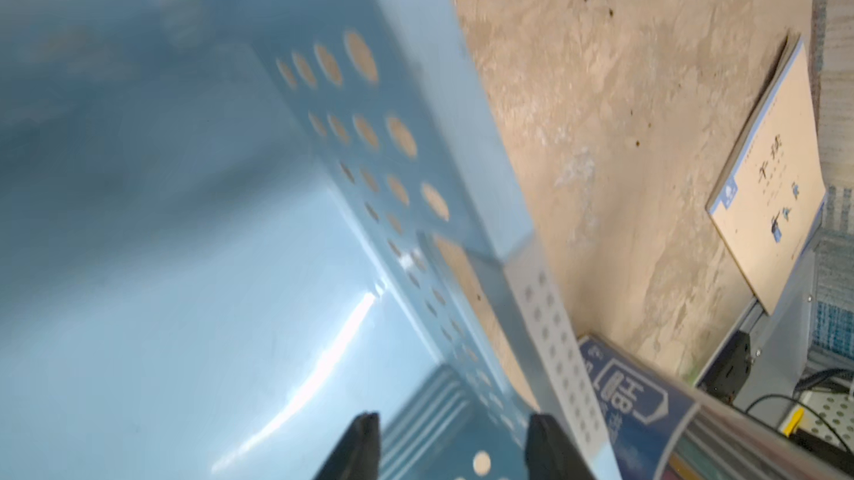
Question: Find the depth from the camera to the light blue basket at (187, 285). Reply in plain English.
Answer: 11.5 cm.

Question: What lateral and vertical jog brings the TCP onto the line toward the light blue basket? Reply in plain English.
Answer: 8.0 cm left and 1.8 cm up to line up with the light blue basket.

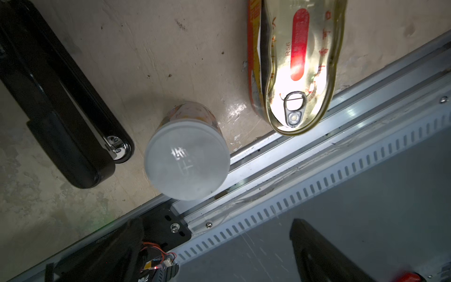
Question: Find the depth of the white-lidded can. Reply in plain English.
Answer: 11.6 cm.

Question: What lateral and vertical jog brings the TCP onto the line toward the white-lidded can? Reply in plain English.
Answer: 2.3 cm left and 2.3 cm up to line up with the white-lidded can.

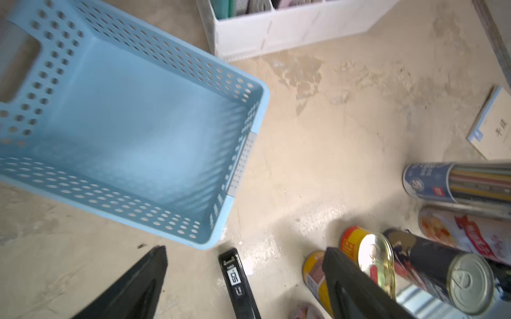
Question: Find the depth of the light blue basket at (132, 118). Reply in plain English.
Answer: 28.1 cm.

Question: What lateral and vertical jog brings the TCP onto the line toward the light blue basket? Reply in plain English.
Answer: 18.2 cm left and 0.9 cm up to line up with the light blue basket.

